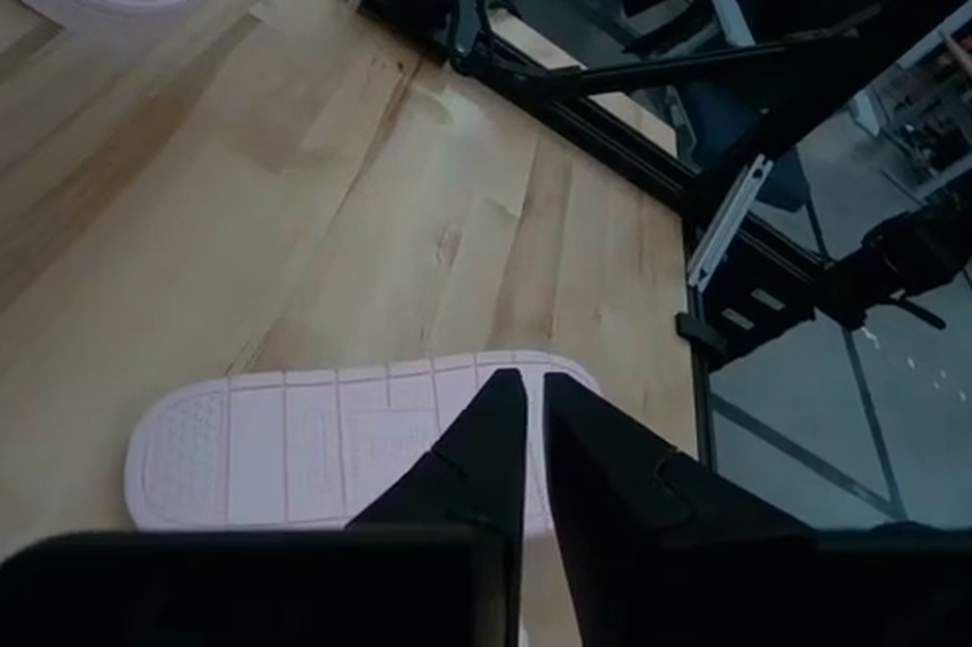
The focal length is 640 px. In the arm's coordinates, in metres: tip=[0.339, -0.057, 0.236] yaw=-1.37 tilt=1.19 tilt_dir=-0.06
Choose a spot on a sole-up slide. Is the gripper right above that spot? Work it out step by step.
Sole-up slide: pixel (270, 450)
Spot straight below the gripper: below the image
Gap right in the image: about 0.002 m
Gap up in the image: about 0.088 m
Image right, in the arm's axes = (cos(yaw), sin(yaw)) = (cos(-1.37), sin(-1.37)) = (0.199, -0.980)
Image up, in the arm's axes = (-sin(yaw), cos(yaw)) = (0.980, 0.199)
Move = gap right * image right + gap up * image up = 0.002 * (0.199, -0.980) + 0.088 * (0.980, 0.199) = (0.087, 0.016) m
New position = tip + move = (0.339, -0.057) + (0.087, 0.016) = (0.426, -0.041) m
Distance to move = sqrt(0.087^2 + 0.016^2) = 0.088 m
Lined up (within 0.02 m)? 0.088 >= 0.02, so no
